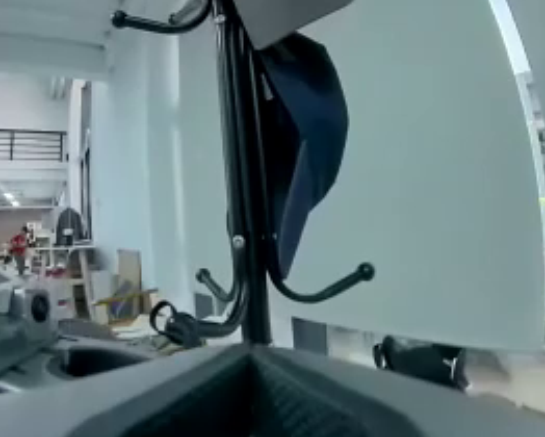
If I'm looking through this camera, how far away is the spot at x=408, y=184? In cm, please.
Measured from the camera, the spot at x=408, y=184 is 79.6 cm away.

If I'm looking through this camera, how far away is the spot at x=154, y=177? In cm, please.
Measured from the camera, the spot at x=154, y=177 is 179.4 cm away.

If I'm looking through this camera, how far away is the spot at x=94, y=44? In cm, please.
Measured from the camera, the spot at x=94, y=44 is 243.9 cm away.

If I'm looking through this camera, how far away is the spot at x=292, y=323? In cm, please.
Measured from the camera, the spot at x=292, y=323 is 119.9 cm away.

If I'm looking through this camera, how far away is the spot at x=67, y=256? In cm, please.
Measured from the camera, the spot at x=67, y=256 is 273.3 cm away.

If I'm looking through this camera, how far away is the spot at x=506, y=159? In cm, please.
Measured from the camera, the spot at x=506, y=159 is 60.5 cm away.

